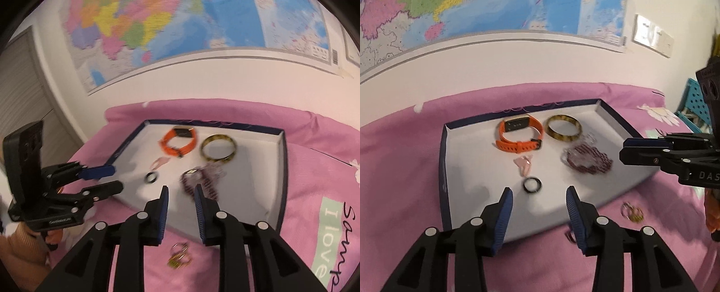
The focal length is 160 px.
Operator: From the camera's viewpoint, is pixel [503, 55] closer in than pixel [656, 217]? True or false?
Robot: false
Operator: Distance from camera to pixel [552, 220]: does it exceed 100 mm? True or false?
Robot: true
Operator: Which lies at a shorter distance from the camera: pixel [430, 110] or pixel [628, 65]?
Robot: pixel [430, 110]
